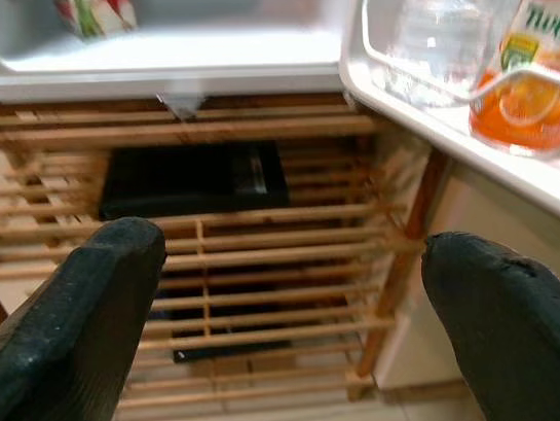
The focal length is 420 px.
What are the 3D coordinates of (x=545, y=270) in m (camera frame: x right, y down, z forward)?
(0.047, 0.011, 0.076)

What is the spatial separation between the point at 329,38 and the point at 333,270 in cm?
36.7

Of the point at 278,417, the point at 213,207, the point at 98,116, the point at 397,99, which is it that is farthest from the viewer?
the point at 278,417

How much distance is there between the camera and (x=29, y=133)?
1.235 ft

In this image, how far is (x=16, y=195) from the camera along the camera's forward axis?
575 mm

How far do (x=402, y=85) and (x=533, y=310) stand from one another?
26.8 cm

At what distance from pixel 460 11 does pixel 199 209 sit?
0.394 m

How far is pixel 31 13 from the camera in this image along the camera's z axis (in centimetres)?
43.2

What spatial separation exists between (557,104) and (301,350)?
71.7 cm

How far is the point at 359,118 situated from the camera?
0.422 metres

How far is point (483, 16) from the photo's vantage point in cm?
25.0

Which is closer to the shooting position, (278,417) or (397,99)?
(397,99)

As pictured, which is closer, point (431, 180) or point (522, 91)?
point (522, 91)

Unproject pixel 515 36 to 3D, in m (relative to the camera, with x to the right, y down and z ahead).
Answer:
(0.132, -0.098, 0.236)

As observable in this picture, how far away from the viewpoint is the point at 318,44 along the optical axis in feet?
1.578

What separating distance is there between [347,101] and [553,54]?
0.250 metres

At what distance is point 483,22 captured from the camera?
251 mm

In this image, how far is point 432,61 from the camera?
28.8 cm

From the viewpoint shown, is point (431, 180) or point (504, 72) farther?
point (431, 180)

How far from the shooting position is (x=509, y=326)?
73 mm

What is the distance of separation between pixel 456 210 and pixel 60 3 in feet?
1.691

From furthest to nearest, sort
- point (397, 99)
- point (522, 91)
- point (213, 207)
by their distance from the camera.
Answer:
point (213, 207) → point (397, 99) → point (522, 91)

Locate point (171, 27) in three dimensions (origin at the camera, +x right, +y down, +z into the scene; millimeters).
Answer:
(-139, -234, 520)
